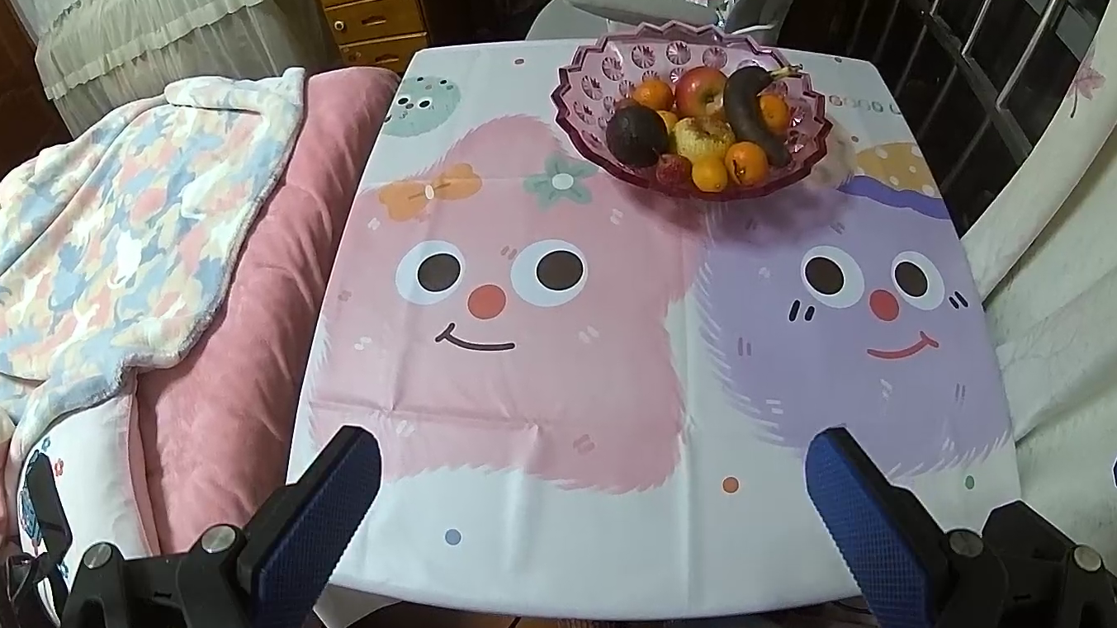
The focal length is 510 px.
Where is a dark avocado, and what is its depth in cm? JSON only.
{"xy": [634, 135], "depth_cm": 42.2}
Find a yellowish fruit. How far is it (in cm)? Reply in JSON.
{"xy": [704, 135], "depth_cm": 44.3}
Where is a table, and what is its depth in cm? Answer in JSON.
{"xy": [558, 440], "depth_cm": 37.7}
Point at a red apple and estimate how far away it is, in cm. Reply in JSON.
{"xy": [701, 86], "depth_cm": 48.5}
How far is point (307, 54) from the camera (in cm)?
135.1
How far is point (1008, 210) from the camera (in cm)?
36.0
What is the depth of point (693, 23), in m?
0.644
